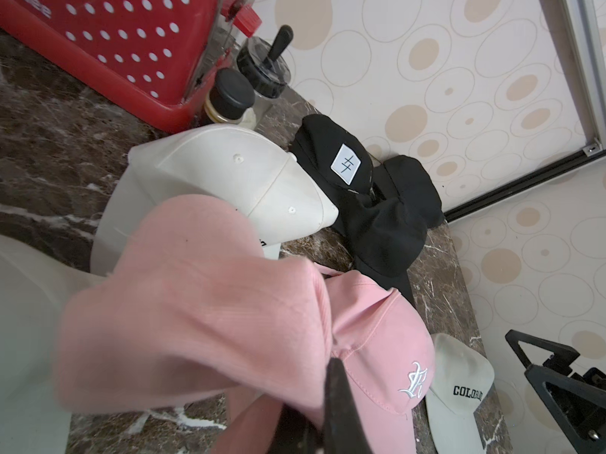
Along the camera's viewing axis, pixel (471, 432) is 46 cm out.
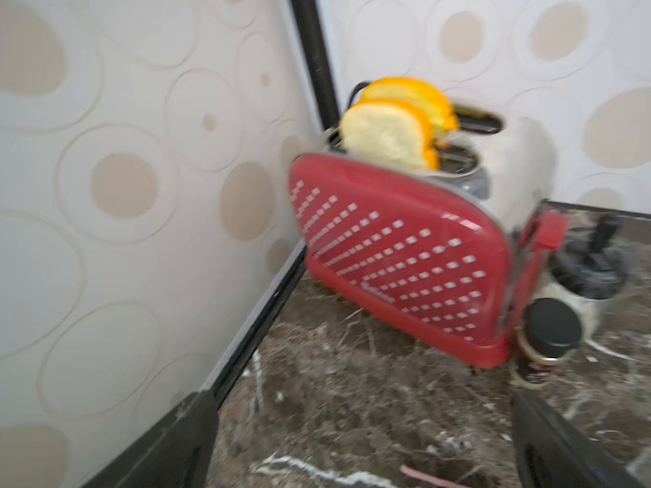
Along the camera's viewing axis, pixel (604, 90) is 33 cm out.
